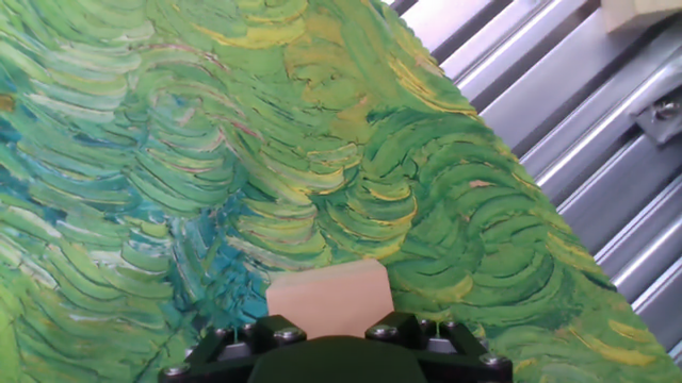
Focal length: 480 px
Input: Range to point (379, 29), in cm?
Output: 30.5 cm
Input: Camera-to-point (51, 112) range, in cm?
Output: 28.8 cm
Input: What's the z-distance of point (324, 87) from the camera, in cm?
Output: 30.0 cm
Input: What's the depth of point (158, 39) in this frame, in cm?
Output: 29.4 cm
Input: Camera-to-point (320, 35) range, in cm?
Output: 30.2 cm
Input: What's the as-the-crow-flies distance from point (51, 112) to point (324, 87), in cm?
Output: 16.3 cm
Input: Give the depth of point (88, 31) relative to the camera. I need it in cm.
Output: 29.2 cm
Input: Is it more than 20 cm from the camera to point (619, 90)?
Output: Yes
